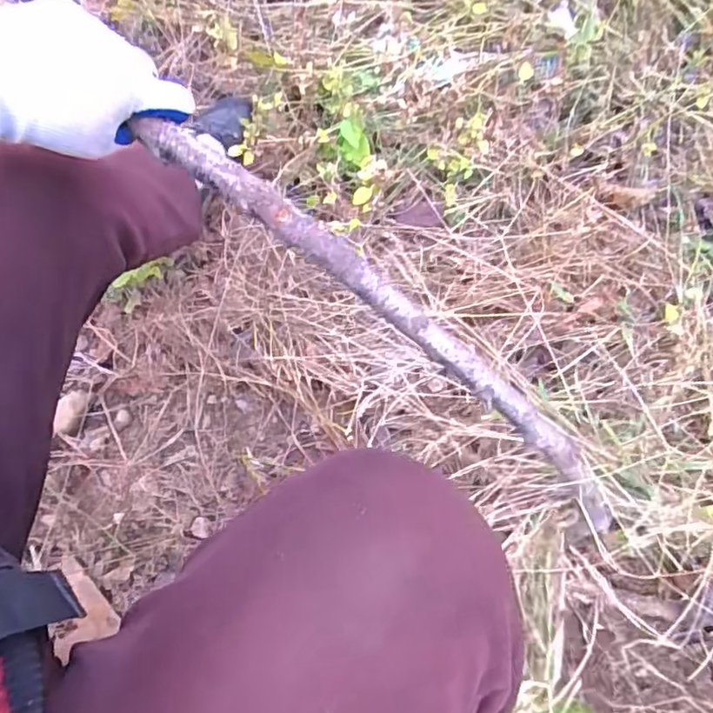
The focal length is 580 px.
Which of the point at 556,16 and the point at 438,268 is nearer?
the point at 438,268

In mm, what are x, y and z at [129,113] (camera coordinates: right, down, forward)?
(-148, -158, 376)

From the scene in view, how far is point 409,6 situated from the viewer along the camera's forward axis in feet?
3.10

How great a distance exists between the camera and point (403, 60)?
35.33 inches

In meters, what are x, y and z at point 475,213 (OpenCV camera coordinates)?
(0.168, -0.202, 0.815)

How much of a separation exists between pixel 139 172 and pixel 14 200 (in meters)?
0.20

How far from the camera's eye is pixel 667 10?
94.5 centimetres

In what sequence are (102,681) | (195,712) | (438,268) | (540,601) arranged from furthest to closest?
(438,268), (540,601), (102,681), (195,712)

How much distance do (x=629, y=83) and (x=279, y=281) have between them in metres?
0.64

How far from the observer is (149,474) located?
0.72 meters

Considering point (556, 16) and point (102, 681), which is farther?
point (556, 16)

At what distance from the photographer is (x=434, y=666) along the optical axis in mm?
214

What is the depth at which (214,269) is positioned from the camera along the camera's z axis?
2.709 feet

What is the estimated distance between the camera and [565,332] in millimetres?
704

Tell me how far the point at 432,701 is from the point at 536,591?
38.9cm

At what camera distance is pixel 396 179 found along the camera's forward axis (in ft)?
2.70

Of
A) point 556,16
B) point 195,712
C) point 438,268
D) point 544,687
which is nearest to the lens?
point 195,712

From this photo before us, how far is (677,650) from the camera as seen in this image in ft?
1.98

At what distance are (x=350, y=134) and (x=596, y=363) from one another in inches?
17.95

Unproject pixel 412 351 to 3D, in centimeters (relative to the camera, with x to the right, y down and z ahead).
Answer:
(7.4, -0.6, 76.0)

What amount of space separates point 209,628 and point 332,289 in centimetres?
61.2

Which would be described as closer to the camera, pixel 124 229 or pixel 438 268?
pixel 124 229

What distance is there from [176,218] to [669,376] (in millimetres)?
609
